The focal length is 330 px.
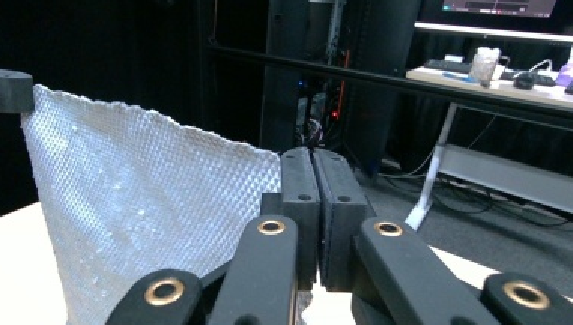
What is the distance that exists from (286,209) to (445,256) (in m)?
0.470

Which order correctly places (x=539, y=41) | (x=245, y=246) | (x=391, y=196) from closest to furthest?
1. (x=245, y=246)
2. (x=539, y=41)
3. (x=391, y=196)

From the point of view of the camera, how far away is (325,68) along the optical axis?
1.142 m

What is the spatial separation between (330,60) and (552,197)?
1.345 m

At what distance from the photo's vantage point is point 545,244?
149.9 centimetres

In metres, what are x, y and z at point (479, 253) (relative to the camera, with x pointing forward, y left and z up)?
(1.417, -0.838, -0.397)

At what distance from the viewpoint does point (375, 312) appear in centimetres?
6.7

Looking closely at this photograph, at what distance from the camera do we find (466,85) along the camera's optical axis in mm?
1031

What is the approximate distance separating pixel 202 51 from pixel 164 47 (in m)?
0.169

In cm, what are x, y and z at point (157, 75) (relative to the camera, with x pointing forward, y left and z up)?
(148.5, 58.9, 39.4)

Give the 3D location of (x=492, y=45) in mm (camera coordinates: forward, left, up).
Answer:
(1468, -925, 523)

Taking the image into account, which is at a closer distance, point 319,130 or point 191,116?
point 191,116

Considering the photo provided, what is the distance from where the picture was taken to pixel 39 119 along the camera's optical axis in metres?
0.206

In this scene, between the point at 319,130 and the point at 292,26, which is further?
the point at 319,130

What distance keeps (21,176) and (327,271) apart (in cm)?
142.6

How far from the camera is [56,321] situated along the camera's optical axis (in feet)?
1.125

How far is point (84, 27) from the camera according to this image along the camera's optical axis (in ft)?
3.978

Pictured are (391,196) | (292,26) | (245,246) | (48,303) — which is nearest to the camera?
(245,246)

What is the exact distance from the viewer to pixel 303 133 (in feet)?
6.207

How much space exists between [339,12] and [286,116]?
82.4cm

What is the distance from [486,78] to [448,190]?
0.973 meters

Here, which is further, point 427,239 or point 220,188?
point 427,239

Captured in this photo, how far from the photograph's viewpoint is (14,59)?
42.63 inches
